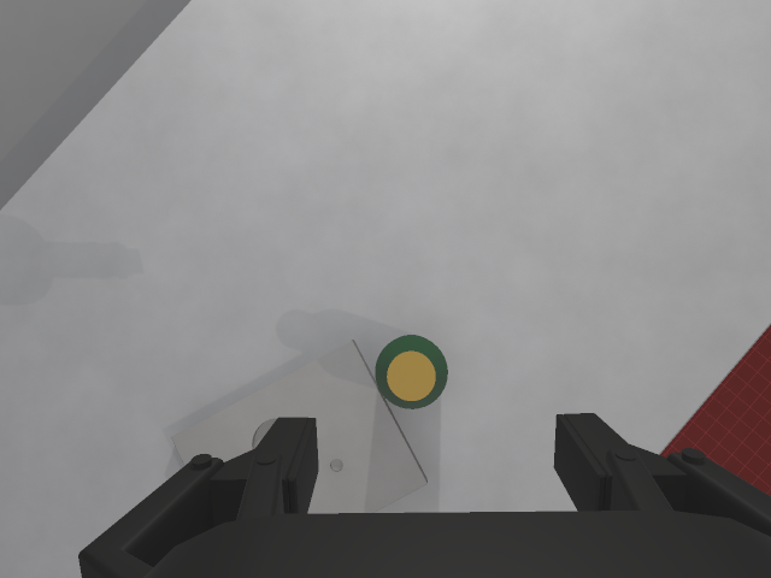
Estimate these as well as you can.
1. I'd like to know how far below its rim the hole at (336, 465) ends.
0.3 centimetres
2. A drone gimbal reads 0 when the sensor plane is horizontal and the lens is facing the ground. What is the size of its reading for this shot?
5 degrees
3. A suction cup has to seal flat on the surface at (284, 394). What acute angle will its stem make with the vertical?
0 degrees
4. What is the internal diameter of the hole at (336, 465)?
1.0 centimetres
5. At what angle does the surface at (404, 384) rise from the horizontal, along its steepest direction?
0 degrees
